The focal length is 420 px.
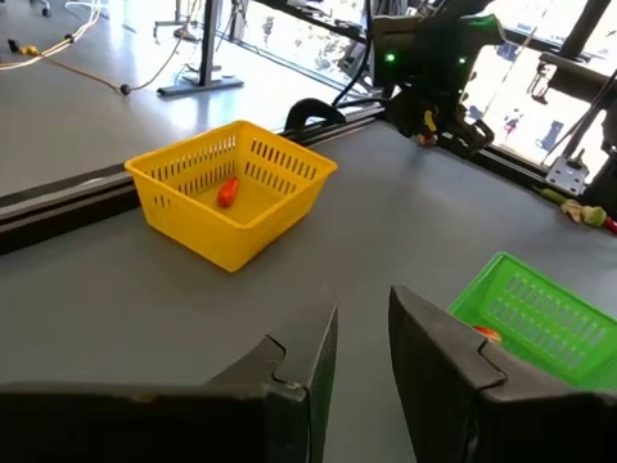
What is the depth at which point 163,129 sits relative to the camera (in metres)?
2.419

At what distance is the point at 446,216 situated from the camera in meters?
0.488

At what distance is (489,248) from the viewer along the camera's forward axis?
45.3 centimetres

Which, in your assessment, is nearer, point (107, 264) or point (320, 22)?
point (107, 264)

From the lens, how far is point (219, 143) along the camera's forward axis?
400 mm

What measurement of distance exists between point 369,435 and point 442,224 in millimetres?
287

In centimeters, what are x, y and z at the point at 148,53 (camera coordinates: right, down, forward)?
(-130.1, -144.8, 340.8)

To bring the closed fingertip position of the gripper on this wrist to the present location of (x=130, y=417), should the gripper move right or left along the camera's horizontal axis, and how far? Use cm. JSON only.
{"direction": "left", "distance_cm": 2.8}

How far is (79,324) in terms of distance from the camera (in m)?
0.259

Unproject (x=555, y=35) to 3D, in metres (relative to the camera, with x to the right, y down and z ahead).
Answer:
(0.663, -0.525, 1.095)

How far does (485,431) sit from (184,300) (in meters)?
0.269

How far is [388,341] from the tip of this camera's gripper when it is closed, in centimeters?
20.4

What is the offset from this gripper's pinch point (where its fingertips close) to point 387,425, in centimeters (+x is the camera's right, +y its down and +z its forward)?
(3.6, 9.8, 14.2)

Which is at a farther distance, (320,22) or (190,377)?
(320,22)

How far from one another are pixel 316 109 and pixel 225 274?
0.350m

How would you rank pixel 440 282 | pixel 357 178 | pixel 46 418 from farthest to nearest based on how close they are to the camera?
pixel 357 178 > pixel 440 282 > pixel 46 418

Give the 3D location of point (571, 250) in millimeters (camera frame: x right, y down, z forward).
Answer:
(321, 23, 498)

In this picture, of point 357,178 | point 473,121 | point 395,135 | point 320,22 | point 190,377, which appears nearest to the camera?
point 190,377

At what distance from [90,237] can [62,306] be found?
7.2cm

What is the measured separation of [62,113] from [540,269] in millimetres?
2537

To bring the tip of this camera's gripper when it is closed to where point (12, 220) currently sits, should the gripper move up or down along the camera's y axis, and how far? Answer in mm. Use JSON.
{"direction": "up", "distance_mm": 28}

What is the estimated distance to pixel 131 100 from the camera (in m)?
2.619

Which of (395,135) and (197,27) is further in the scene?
(197,27)

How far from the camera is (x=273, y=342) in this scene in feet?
0.240

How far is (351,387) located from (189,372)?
102 mm

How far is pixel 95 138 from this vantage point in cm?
216.2

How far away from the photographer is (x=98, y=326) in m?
0.262
